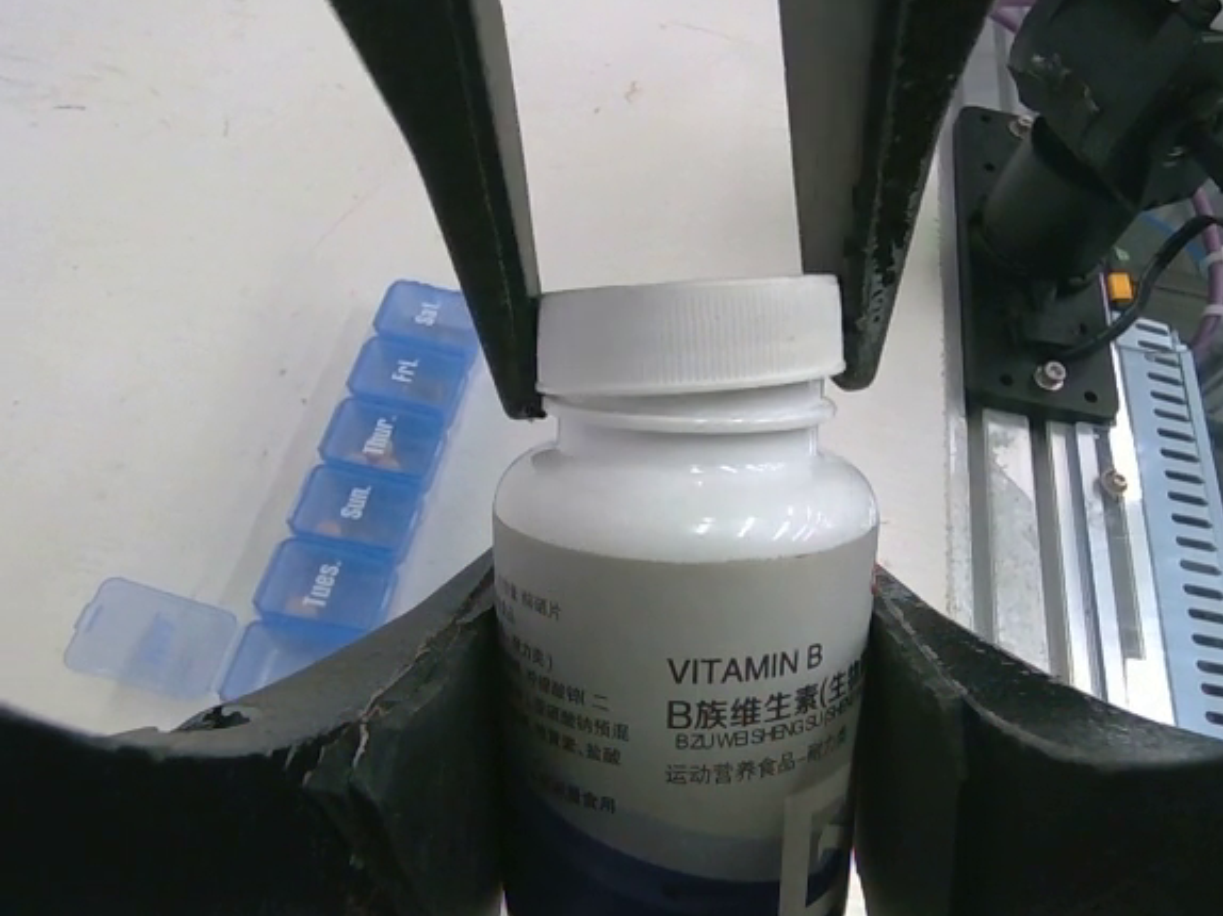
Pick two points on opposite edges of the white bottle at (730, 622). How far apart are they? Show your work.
True span ≈ 4.5 cm
Edges: (501, 622), (868, 622)
Span in the image = 868 − 501 = 367 px
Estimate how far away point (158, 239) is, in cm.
35.0
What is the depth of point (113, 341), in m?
0.323
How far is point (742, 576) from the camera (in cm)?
9.0
